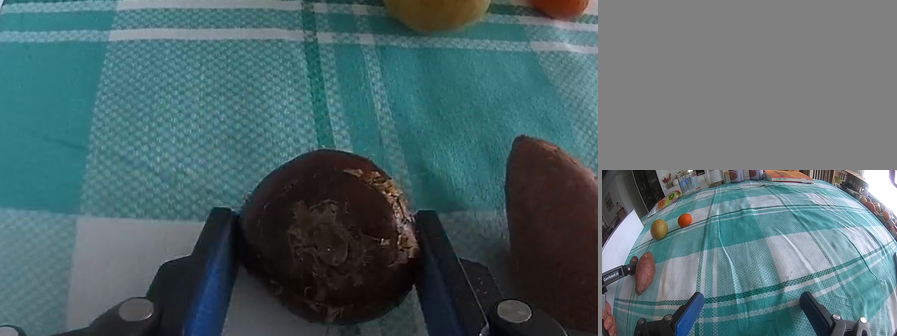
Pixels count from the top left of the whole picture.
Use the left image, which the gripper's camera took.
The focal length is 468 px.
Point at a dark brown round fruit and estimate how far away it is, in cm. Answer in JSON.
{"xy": [331, 235], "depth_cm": 10.2}
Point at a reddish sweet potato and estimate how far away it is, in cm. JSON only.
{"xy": [576, 235], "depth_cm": 10.7}
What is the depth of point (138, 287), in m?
0.116
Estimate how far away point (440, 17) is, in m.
0.169
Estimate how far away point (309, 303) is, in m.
0.101
